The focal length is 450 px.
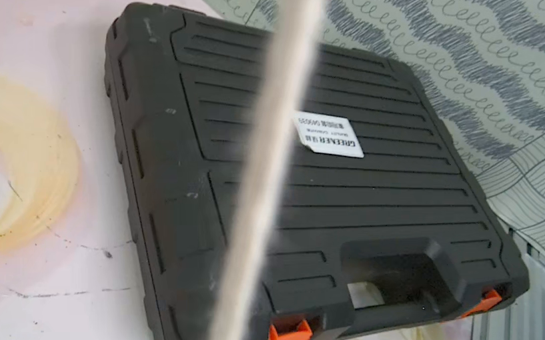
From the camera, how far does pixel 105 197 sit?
33.9 cm

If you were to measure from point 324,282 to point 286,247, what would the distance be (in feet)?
0.113

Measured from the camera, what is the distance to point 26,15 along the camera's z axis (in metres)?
0.389

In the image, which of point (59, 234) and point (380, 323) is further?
point (380, 323)

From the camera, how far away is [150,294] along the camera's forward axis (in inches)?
11.35

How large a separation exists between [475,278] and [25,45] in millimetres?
433

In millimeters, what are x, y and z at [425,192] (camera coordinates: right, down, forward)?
(135, 21, 449)

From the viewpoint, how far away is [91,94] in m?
0.384

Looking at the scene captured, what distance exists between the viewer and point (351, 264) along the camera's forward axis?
0.366m

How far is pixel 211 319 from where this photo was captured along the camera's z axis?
0.846 feet

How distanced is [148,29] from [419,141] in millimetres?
294

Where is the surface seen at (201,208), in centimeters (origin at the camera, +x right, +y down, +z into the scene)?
(-4.8, 2.4, 28.7)

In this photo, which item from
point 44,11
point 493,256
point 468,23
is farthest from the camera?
point 468,23

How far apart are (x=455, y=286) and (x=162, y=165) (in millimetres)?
264

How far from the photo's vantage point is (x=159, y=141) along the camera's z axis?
30.7 cm

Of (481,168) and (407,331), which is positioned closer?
(407,331)

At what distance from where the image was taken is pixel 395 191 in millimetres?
424
